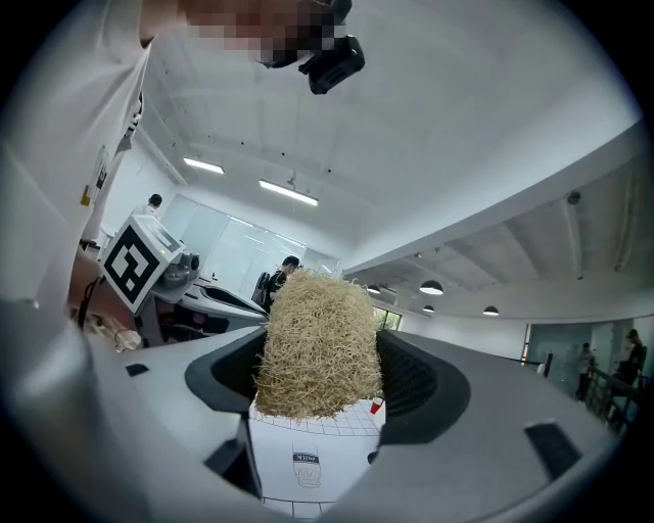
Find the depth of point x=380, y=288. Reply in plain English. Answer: Its depth is about 5.34 meters.
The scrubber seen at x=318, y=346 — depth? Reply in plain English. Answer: It's about 0.07 meters away.
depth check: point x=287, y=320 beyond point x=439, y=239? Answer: no
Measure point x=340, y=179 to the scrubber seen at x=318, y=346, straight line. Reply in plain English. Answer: Approximately 3.44 meters.
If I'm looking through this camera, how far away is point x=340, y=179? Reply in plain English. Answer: Around 3.04 meters.
